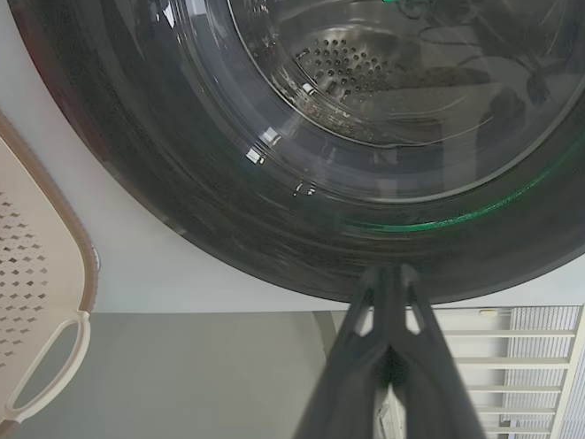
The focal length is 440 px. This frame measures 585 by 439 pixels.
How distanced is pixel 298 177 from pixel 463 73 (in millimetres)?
157

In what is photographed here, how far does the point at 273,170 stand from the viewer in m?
0.37

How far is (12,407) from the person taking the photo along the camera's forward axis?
1.344 feet

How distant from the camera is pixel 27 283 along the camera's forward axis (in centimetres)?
46.4

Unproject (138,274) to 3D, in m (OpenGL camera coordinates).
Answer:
(-0.145, -0.053, -0.460)

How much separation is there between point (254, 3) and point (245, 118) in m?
0.09

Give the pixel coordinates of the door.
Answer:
(175,191)

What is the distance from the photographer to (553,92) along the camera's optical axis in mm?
281

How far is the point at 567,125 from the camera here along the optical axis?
0.28m

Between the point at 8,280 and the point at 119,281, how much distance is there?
95 mm

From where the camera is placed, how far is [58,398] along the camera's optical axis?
594mm

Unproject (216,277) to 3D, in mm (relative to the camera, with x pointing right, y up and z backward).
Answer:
(-69, -54, -432)

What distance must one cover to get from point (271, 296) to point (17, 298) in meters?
0.24

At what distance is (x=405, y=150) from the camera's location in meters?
0.35

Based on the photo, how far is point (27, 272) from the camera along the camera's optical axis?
1.516ft
